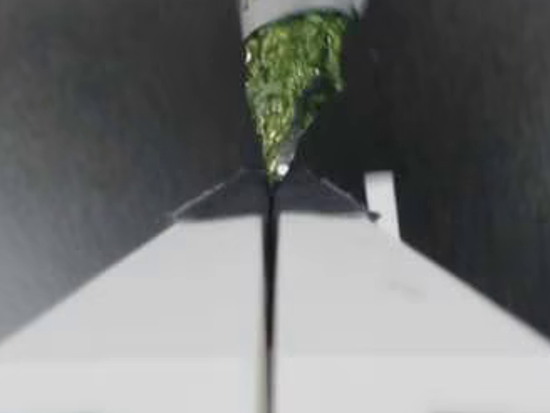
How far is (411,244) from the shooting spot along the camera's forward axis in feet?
1.134

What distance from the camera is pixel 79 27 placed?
39.7cm

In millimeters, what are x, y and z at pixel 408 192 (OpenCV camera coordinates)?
(44, -5, 353)

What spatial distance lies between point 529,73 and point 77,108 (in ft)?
0.520

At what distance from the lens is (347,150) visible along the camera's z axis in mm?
361

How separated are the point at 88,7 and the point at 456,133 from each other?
14.6 centimetres

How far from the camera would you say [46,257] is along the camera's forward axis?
1.184 ft

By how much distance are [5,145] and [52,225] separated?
0.125 feet

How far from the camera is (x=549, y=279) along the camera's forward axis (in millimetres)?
335

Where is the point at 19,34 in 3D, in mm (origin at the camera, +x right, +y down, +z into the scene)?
(-96, -64, 399)

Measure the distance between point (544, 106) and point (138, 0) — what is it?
15.3cm

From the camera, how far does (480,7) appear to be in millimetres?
376

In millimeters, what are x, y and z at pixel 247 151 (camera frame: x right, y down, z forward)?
(-9, -19, 367)

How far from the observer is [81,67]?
0.390 m

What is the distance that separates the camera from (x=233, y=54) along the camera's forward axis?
15.11 inches

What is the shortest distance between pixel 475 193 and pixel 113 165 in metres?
0.124

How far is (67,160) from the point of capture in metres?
0.375
